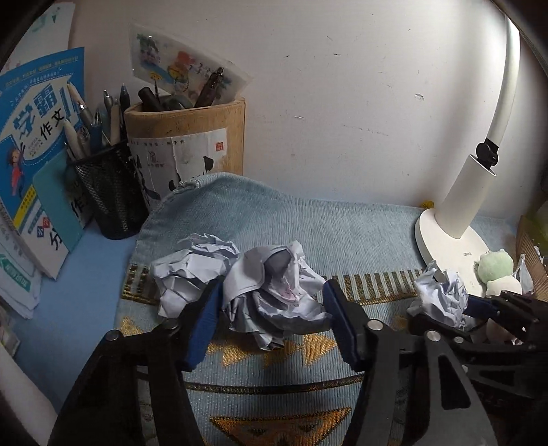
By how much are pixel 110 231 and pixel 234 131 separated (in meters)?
0.166

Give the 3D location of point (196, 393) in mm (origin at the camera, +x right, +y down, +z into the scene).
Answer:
(-47, 102, 95)

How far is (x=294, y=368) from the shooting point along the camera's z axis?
0.114 m

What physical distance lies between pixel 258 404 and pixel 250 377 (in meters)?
0.019

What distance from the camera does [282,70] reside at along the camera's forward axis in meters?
0.150

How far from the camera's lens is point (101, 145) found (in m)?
0.118

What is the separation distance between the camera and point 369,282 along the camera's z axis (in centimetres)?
16.5

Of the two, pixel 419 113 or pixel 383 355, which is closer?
pixel 383 355

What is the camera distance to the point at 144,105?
4.48 inches

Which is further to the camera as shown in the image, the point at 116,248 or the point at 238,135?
the point at 116,248

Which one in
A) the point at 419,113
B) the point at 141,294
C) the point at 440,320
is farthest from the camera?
the point at 419,113

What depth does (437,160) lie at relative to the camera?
203 mm

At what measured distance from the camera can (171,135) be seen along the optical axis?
0.355ft

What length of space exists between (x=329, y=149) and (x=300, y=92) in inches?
2.67

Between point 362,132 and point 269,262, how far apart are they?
0.579 feet

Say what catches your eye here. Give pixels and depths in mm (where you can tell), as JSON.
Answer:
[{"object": "cardboard pen holder", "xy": [191, 144], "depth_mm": 116}, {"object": "black mesh pen cup", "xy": [110, 191]}, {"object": "light blue woven mat", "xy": [343, 222], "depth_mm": 218}, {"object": "large crumpled paper ball", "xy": [274, 295], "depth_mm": 98}]

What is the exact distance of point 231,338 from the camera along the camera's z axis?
12.6cm

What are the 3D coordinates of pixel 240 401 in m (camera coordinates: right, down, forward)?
(-0.018, 0.105, 0.095)
